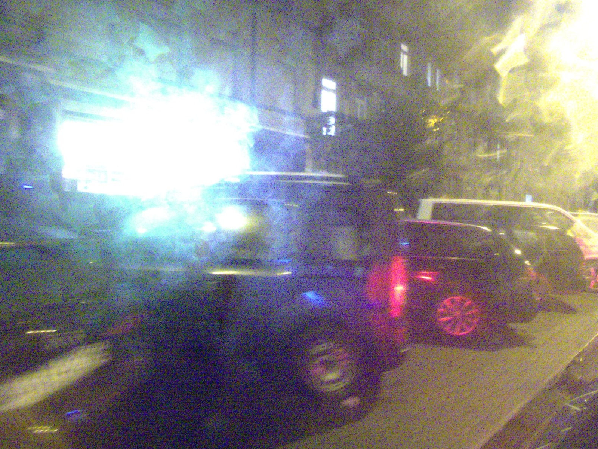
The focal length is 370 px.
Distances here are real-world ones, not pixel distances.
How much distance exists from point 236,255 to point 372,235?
1235 millimetres

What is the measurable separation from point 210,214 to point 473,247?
142 inches

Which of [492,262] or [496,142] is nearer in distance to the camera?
[492,262]

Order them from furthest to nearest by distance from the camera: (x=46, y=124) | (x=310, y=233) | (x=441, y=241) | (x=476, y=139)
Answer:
1. (x=476, y=139)
2. (x=46, y=124)
3. (x=441, y=241)
4. (x=310, y=233)

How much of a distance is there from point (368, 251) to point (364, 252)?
0.45 feet

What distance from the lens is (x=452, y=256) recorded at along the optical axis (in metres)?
5.00

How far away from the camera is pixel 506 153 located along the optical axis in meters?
31.4

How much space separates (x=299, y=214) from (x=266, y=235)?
1.23 ft

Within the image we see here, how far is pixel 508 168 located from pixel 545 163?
32.9ft

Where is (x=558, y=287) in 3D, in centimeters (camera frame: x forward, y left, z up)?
(669, -448, -105)

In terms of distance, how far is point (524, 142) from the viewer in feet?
111

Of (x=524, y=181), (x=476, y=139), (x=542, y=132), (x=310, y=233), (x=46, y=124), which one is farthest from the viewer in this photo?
(x=542, y=132)

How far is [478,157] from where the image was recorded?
2762cm

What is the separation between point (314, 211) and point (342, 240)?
0.35 metres

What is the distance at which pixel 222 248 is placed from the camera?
335 cm

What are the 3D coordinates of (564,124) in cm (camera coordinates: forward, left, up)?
(4253, -2921, 1061)

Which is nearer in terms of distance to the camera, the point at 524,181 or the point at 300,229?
the point at 300,229

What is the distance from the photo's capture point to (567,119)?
4285 centimetres

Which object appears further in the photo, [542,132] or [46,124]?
[542,132]

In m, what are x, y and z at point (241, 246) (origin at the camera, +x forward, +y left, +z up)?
(3.48, 0.55, -0.20)

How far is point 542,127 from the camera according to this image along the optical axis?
37553 mm

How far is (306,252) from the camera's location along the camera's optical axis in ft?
10.1

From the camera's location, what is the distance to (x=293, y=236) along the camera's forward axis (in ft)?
10.4
